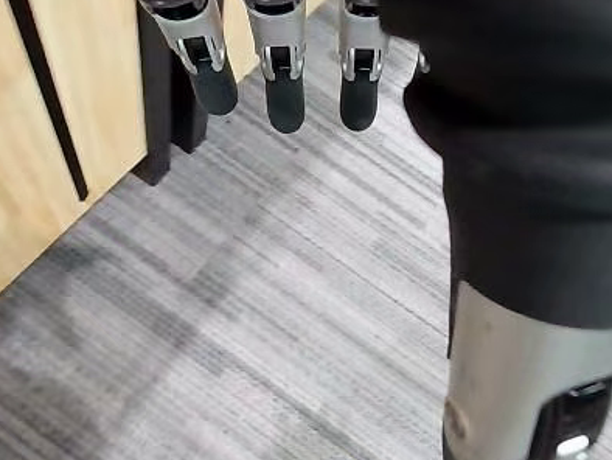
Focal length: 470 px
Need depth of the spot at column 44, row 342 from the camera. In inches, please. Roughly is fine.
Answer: 26 in
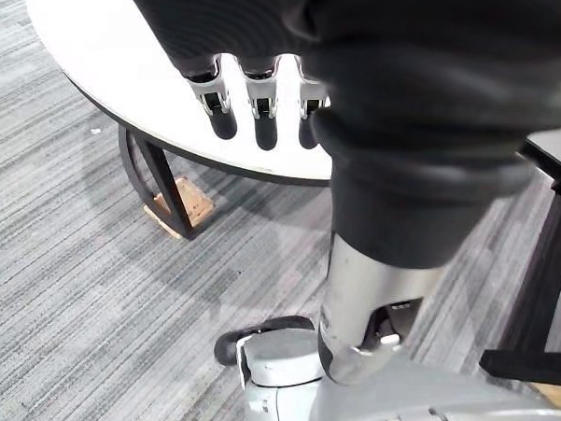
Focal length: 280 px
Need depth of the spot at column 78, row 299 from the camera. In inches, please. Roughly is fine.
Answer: 22 in
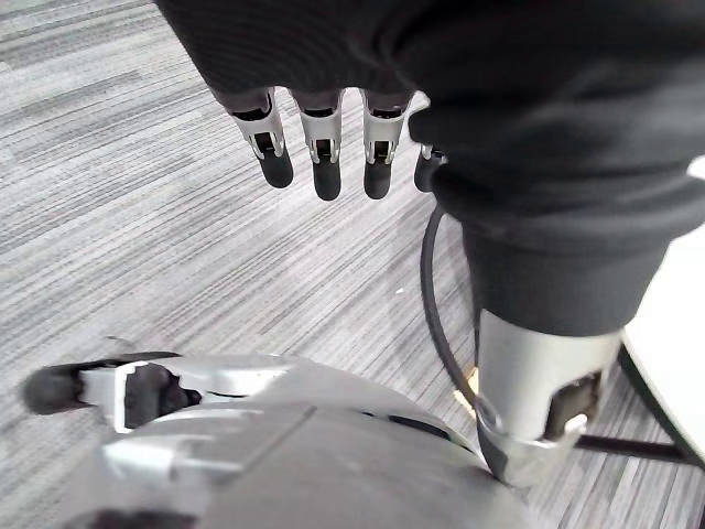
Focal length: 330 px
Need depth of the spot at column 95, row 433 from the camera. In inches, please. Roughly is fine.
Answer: 18 in
